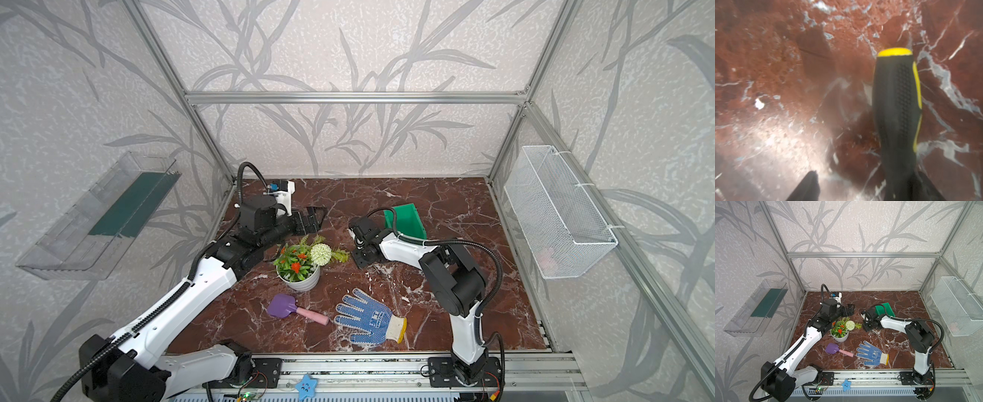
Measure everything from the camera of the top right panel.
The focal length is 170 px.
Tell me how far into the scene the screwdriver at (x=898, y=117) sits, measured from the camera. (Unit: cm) roughly 8.2 cm
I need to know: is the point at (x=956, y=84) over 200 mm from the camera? nope
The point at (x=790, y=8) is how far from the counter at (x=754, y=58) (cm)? roughly 3.8 cm
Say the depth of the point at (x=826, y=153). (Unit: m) roughly 0.116 m
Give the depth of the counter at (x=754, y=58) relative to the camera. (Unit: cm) roughly 11.6 cm
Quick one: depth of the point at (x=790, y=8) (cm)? roughly 10.8 cm
